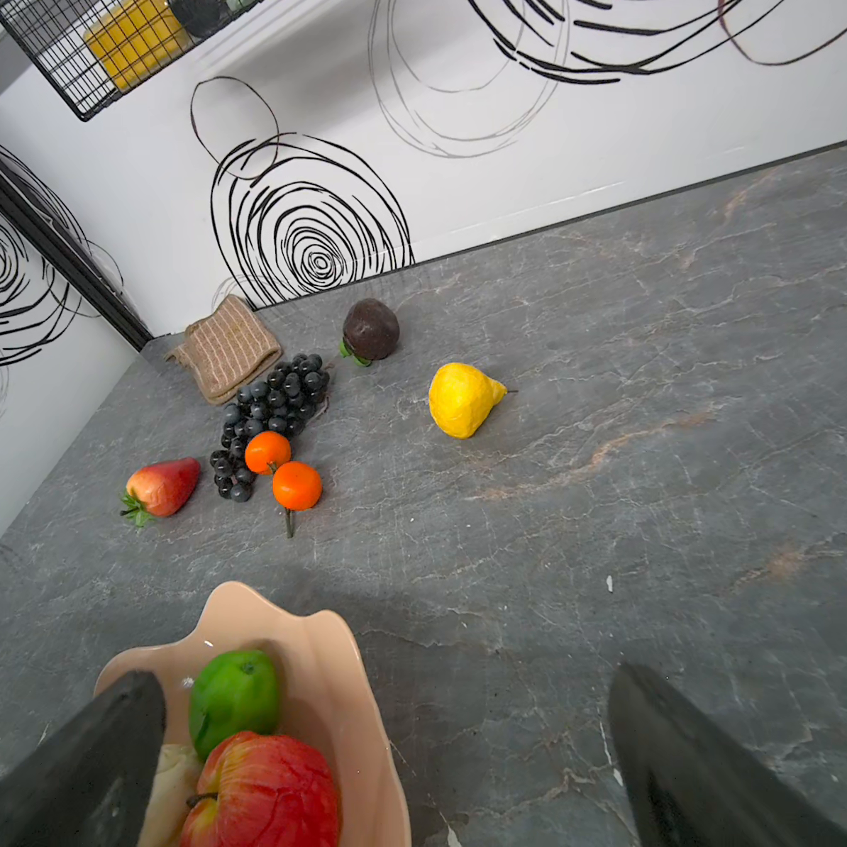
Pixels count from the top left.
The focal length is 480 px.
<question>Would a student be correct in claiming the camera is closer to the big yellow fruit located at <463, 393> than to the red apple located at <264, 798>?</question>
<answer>no</answer>
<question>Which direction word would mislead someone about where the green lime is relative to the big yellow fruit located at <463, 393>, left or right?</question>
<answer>right</answer>
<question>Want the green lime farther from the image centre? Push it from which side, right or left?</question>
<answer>right</answer>
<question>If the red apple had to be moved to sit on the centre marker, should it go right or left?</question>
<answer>right</answer>
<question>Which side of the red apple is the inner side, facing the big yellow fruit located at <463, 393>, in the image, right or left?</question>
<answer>right</answer>
